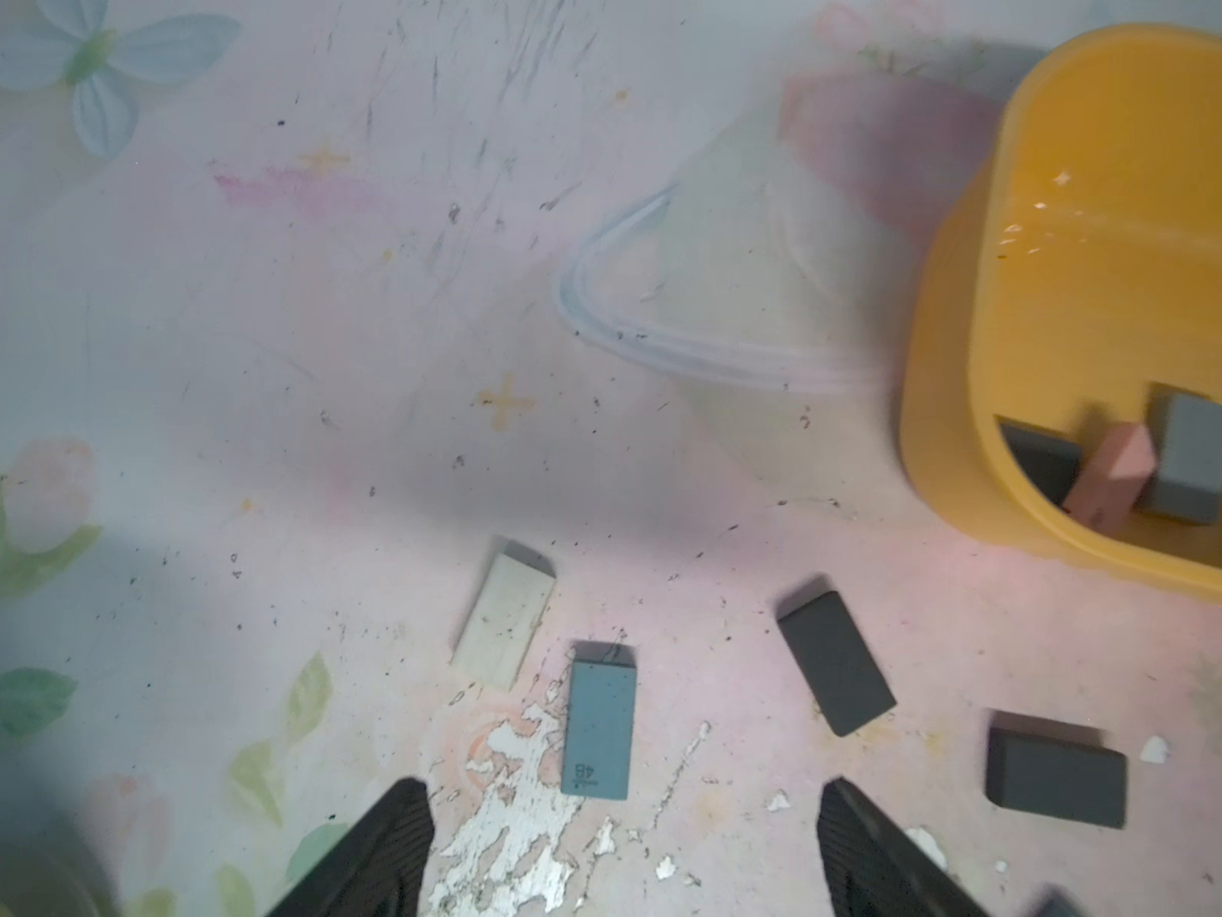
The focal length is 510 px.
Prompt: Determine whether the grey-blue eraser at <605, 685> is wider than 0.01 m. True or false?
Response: True

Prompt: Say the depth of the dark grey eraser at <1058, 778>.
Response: About 0.186 m

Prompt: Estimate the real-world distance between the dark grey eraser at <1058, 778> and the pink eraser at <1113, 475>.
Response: About 0.105 m

